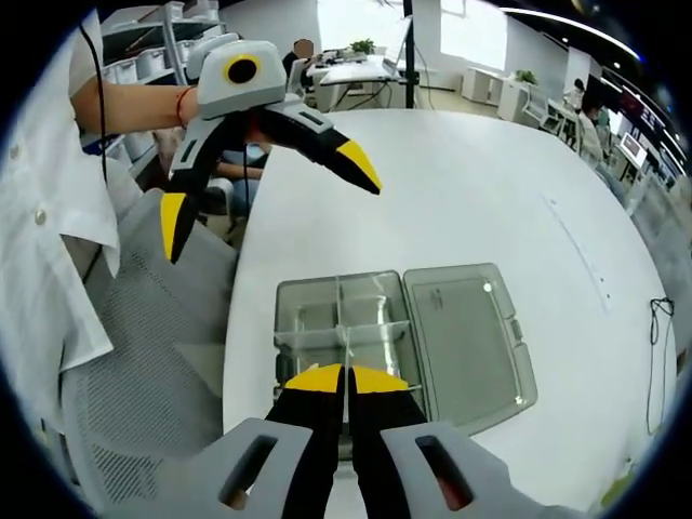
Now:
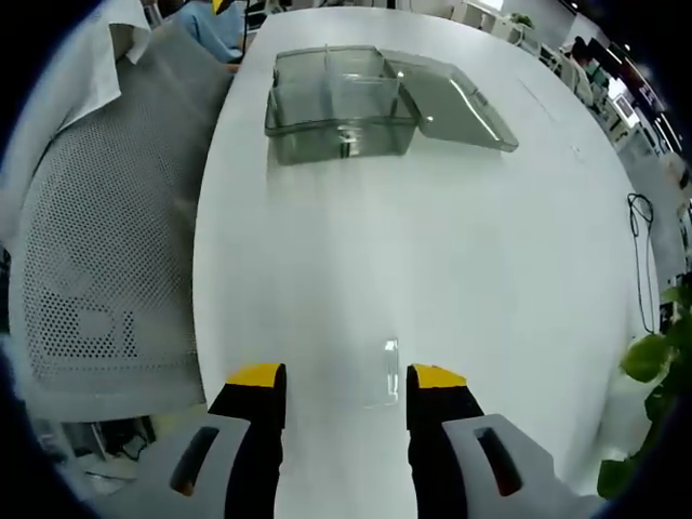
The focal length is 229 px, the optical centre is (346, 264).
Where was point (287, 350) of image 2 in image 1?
out of view
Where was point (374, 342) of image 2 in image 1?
out of view
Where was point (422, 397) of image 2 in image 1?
on the gripper
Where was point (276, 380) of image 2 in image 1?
on the gripper
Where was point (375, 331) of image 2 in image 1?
out of view
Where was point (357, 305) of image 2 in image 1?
out of view
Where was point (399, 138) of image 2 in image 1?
hidden
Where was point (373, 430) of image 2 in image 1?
out of view
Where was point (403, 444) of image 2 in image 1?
out of view
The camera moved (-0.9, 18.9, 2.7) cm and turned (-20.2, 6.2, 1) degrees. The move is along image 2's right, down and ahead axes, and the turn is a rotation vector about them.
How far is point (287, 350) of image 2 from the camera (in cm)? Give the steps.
In image 1: out of view, so can't triangulate
Depth ≈ 14.1 cm
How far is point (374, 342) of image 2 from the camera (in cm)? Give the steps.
In image 1: out of view, so can't triangulate
Depth ≈ 14.4 cm
